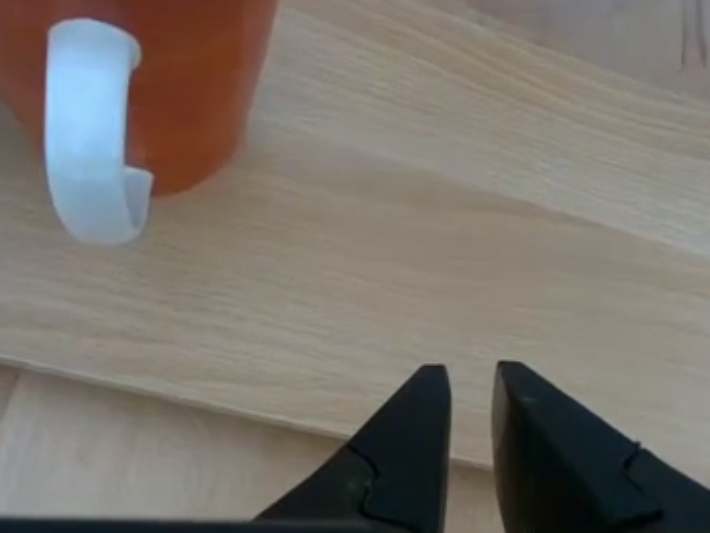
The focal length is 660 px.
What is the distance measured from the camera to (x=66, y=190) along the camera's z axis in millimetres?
144

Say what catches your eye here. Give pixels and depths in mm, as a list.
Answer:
- white handle (90, 131): 140 mm

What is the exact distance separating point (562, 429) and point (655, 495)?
0.67 inches

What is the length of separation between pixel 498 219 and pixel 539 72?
3.28 inches

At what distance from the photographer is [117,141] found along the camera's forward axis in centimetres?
14.3

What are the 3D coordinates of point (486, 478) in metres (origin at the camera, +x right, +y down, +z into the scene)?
(0.056, 0.090, 0.274)

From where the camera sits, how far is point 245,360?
231 mm

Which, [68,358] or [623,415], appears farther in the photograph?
[623,415]

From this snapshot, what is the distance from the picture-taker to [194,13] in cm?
15.3

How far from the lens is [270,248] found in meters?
0.248

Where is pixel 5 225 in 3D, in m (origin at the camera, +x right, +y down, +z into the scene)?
(-0.117, -0.013, 0.231)

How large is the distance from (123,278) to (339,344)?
7.8 centimetres

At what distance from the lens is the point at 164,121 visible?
0.629 feet

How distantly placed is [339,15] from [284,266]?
0.122 m

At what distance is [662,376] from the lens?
0.854 ft

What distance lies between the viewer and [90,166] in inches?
5.57

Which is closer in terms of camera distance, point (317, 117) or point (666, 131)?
point (317, 117)

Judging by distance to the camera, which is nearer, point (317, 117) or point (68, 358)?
point (68, 358)
